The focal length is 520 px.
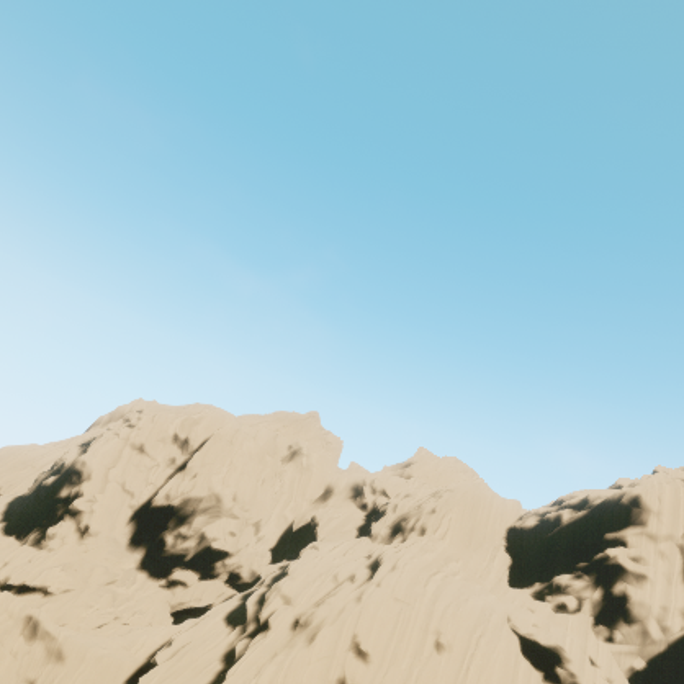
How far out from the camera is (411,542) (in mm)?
47864

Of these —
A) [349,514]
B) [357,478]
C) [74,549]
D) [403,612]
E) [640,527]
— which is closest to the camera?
[403,612]

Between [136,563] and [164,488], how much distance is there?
10027 mm

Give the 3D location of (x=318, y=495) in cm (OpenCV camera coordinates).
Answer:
(-298, 2078, 6894)

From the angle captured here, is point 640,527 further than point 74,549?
No

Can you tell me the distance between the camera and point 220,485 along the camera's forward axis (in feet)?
179

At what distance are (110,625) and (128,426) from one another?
19.3 meters

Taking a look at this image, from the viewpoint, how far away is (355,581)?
4408 centimetres

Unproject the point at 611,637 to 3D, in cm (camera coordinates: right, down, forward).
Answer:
(2274, 2519, 4236)

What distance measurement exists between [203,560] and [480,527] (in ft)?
101

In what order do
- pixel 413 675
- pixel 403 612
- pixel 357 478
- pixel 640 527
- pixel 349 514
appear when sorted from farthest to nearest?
1. pixel 357 478
2. pixel 349 514
3. pixel 640 527
4. pixel 403 612
5. pixel 413 675

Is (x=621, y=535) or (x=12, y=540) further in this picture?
(x=12, y=540)

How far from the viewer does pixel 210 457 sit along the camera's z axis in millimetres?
54527

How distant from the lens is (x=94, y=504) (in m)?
51.5

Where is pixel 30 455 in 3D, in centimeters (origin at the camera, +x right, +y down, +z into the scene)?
(-4050, 1540, 6990)

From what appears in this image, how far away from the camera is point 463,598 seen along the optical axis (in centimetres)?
4093

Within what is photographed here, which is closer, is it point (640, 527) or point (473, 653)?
point (473, 653)

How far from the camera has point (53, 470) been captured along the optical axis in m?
56.1

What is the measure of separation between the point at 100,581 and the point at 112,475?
10381mm

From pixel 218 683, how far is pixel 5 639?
1950cm

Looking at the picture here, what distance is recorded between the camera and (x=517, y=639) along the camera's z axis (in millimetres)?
40572

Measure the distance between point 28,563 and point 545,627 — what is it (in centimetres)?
4617

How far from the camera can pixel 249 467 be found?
2268 inches
